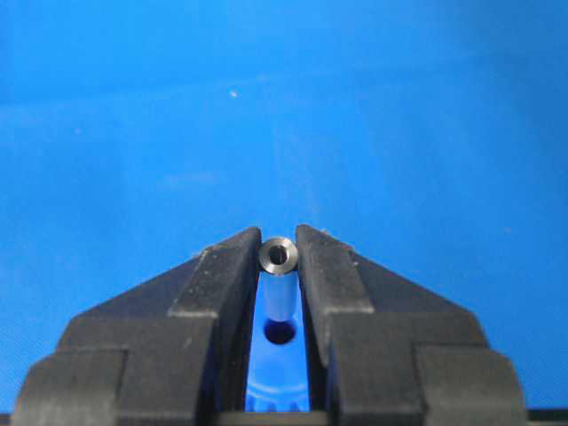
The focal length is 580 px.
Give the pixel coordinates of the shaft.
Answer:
[278, 288]

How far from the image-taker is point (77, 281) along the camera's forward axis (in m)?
0.266

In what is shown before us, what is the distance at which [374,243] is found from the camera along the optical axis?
270 millimetres

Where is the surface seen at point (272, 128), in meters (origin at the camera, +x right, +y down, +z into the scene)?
(-0.004, -0.048, 0.296)

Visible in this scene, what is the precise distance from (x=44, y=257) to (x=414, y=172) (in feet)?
0.599

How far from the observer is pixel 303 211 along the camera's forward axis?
27.6 centimetres

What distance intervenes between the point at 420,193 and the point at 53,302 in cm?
17.9

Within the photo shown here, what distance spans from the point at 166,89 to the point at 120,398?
0.257m

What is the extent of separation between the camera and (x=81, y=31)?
1.058ft

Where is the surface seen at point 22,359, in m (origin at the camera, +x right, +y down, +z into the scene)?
(-0.111, 0.060, 0.249)

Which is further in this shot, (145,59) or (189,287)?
(145,59)

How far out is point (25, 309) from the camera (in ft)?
0.852

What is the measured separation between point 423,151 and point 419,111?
0.024 m

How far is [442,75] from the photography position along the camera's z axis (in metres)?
0.308

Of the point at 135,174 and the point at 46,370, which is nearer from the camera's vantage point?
the point at 46,370

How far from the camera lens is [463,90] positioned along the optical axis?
0.304 meters

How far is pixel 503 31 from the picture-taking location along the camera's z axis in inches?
12.62
